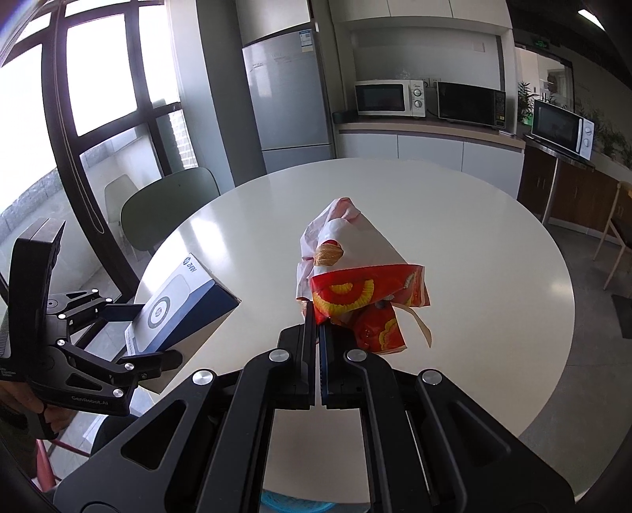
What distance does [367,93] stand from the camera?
4.212ft

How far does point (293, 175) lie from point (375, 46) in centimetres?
156.6

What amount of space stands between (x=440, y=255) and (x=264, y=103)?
149.2cm

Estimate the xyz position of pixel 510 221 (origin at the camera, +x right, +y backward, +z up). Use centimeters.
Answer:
(36.2, -33.8, 5.3)

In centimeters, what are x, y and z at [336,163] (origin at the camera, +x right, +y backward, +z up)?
(6.6, -69.2, 25.8)

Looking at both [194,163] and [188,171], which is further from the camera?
[194,163]

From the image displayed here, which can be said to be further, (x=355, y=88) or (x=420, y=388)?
(x=355, y=88)

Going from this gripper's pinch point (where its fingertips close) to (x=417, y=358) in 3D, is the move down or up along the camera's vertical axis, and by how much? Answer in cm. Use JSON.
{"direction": "down", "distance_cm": 6.3}

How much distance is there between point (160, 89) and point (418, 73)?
6.293ft

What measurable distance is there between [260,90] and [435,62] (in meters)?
1.263

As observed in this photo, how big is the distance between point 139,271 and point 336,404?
2.189m

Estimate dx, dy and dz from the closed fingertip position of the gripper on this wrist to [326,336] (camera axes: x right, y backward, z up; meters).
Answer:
(0.004, 0.031, 0.000)

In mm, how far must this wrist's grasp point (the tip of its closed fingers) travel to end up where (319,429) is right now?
109

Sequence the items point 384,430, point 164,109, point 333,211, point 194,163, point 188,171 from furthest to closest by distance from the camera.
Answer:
1. point 194,163
2. point 164,109
3. point 188,171
4. point 333,211
5. point 384,430

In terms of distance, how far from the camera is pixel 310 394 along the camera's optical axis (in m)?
0.072

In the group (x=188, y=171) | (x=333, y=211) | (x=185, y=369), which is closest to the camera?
(x=333, y=211)

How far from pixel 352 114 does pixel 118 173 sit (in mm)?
1933

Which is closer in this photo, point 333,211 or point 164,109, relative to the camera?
point 333,211

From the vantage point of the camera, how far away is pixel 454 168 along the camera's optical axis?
1171 mm

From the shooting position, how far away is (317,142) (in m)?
1.389

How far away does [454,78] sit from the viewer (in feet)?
3.940

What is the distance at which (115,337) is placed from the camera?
1.110m

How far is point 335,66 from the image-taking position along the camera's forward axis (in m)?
1.238

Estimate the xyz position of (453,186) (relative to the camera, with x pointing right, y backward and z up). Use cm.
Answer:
(31.5, -47.3, 14.4)

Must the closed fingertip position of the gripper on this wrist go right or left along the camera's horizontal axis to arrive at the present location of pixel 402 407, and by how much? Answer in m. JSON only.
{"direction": "right", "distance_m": 0.024}

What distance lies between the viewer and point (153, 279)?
35.1 centimetres

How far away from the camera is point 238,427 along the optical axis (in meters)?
0.049
